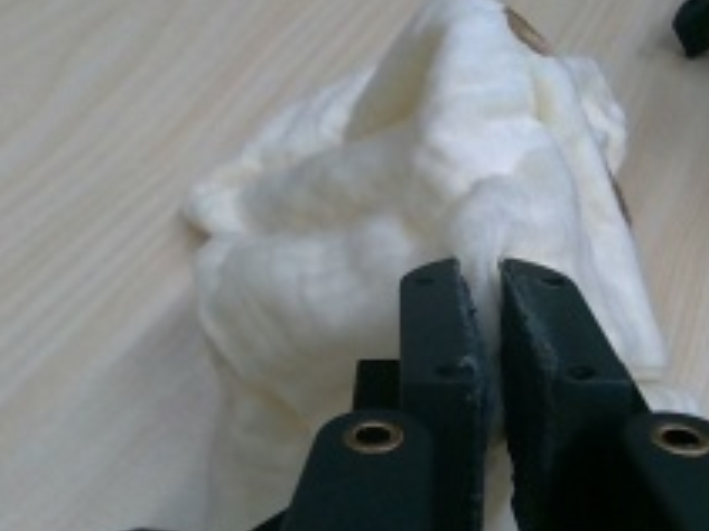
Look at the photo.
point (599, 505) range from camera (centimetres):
8
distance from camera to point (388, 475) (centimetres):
7
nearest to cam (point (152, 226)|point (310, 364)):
point (310, 364)
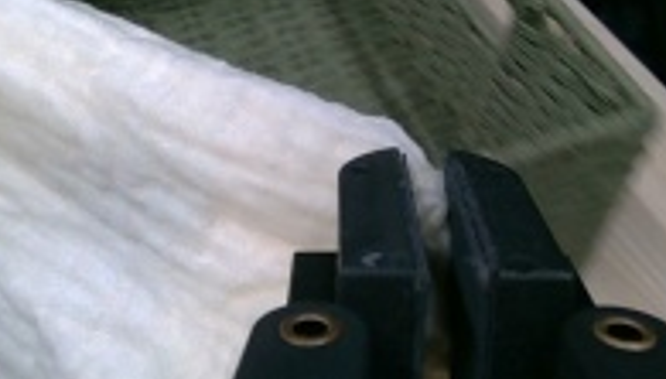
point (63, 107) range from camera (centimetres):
12
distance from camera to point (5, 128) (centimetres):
13
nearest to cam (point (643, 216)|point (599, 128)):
point (599, 128)
